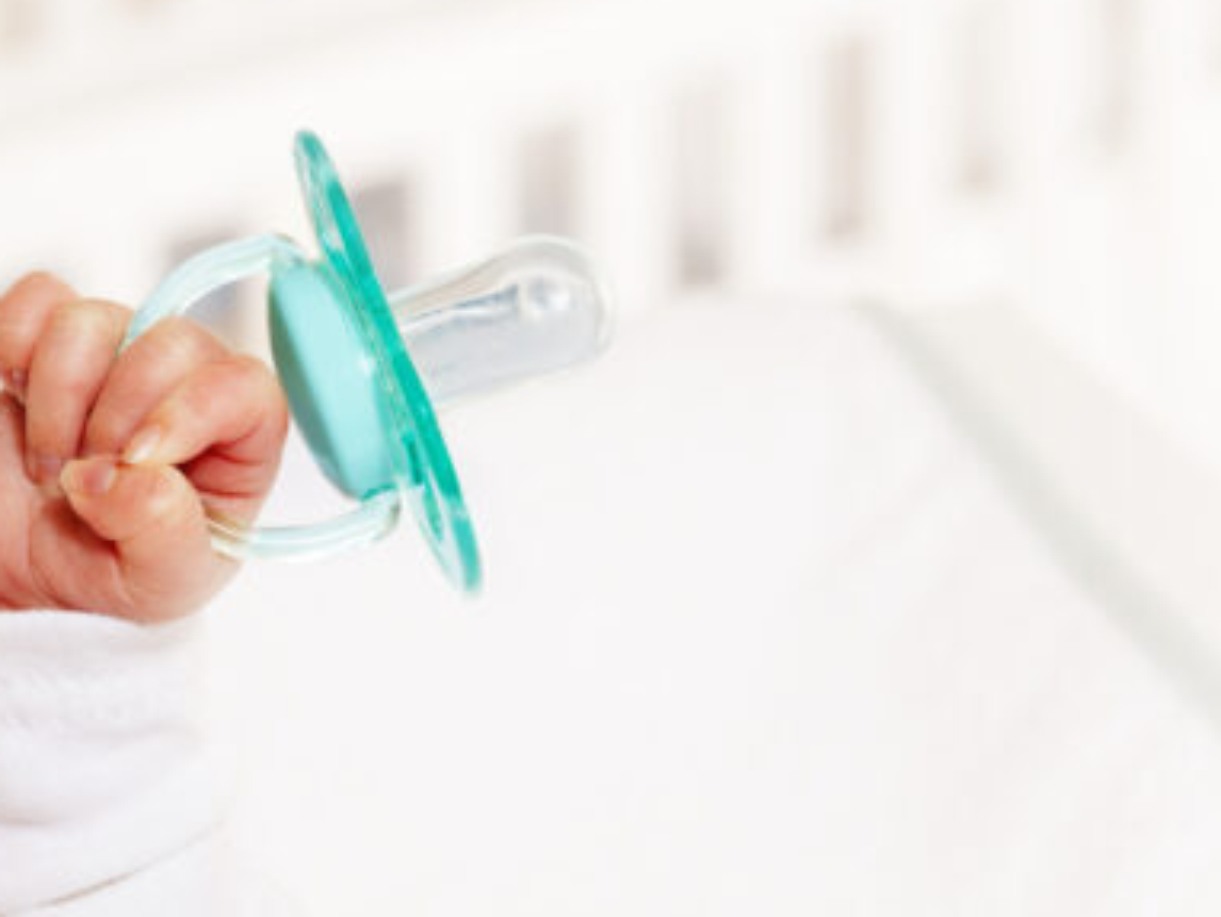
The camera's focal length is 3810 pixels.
### Estimate the distance that separates the teal pacifier shield at (x=385, y=381) and the clear silicone nipple at (x=506, y=317). Use a full sentence.
The segment joining the teal pacifier shield at (x=385, y=381) and the clear silicone nipple at (x=506, y=317) has a length of 0.8 inches.

### From the viewpoint of this shot, is the pacifier handle ring under 20 inches away?
yes

### camera to the teal pacifier shield at (x=385, y=381) distance pls
Use a full sentence.
From where the picture was taken, the teal pacifier shield at (x=385, y=381) is about 13.6 inches away.

